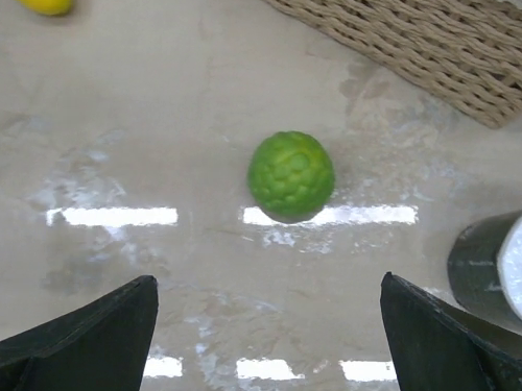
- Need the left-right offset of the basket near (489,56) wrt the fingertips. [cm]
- right 16.7 cm
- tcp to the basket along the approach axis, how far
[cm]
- roughly 22.1 cm
